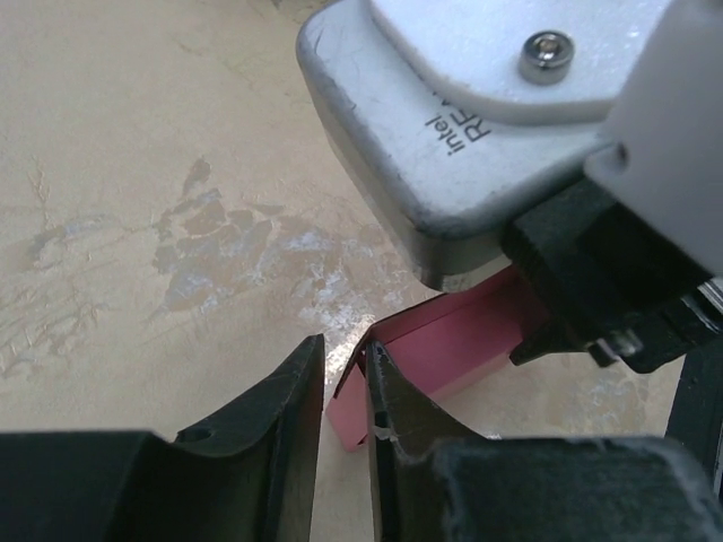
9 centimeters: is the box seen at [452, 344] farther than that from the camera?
yep
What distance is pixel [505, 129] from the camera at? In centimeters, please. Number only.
5.0
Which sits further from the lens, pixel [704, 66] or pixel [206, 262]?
pixel [206, 262]
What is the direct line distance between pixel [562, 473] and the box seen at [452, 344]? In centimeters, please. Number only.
14.1
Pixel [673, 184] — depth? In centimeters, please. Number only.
3.5
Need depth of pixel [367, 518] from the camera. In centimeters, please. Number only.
20.4
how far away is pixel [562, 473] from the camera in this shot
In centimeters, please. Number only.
3.2
